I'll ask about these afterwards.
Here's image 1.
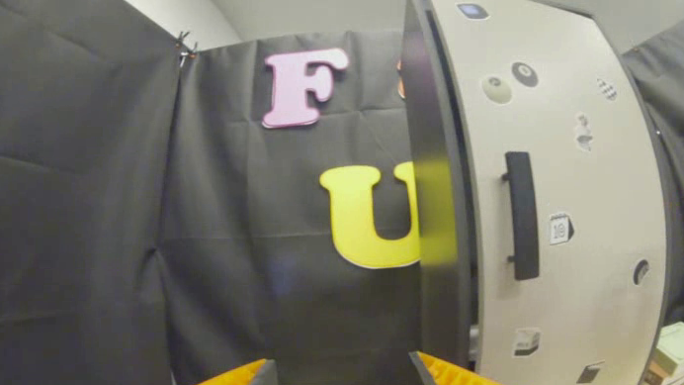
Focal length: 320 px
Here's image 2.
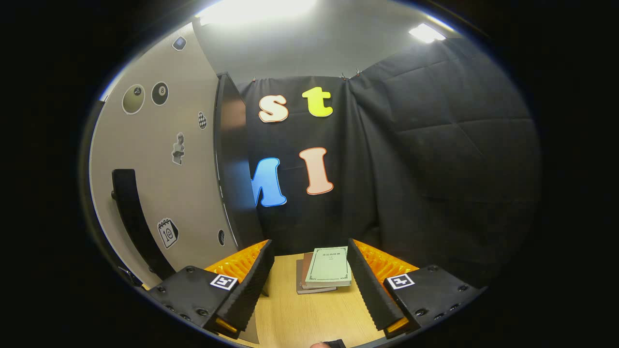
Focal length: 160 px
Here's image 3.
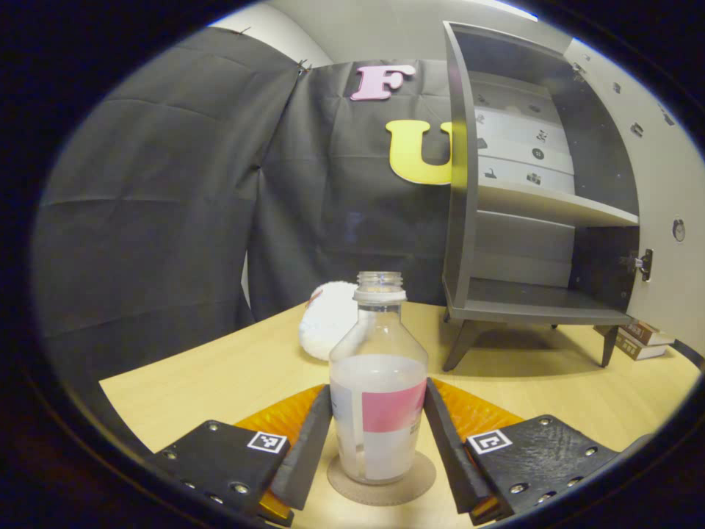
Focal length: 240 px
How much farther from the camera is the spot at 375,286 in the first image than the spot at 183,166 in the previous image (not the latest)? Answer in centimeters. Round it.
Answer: 66 centimeters
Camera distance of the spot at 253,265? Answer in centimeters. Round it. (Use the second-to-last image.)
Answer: roughly 9 centimeters
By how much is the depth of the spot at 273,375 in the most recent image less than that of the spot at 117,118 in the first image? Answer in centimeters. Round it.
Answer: 39 centimeters
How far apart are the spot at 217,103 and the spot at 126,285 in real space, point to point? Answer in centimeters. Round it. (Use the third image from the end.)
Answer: roughly 74 centimeters
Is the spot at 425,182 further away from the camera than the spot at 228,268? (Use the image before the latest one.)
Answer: yes
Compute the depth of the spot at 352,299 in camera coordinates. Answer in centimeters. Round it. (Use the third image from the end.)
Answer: roughly 85 centimeters
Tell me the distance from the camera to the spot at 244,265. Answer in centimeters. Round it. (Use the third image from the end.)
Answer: roughly 89 centimeters
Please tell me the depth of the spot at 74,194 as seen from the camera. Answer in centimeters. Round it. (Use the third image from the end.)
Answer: roughly 59 centimeters
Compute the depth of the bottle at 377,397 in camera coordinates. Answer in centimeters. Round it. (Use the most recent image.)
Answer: roughly 10 centimeters
